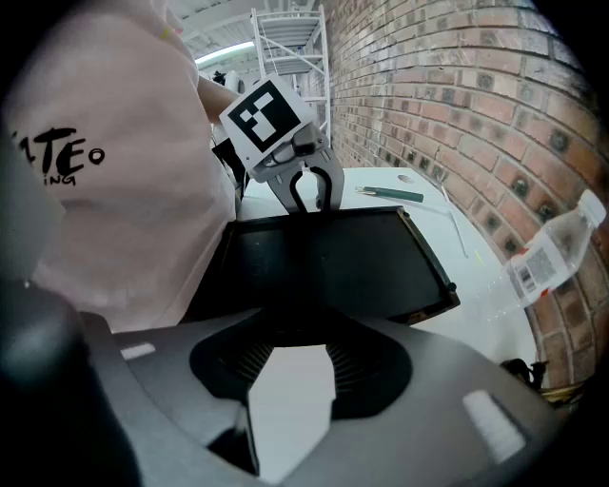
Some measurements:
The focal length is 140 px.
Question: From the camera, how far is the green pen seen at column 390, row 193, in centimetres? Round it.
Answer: Approx. 29 cm

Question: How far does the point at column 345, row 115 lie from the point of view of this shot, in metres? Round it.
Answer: Approx. 0.79 m

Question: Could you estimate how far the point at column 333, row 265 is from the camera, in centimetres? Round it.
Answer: Approx. 15 cm

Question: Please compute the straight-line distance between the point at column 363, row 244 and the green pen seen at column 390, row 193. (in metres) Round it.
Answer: Approx. 0.22 m

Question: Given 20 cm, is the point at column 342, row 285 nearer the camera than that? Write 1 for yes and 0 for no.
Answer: 1

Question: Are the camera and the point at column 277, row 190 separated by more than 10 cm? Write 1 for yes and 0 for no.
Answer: 1

